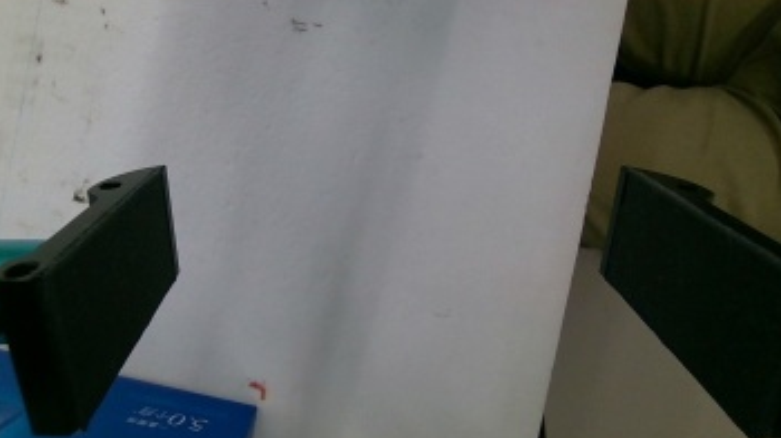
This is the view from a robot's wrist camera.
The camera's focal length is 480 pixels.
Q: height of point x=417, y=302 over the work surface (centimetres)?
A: 0.0
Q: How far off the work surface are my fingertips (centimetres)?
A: 13.3
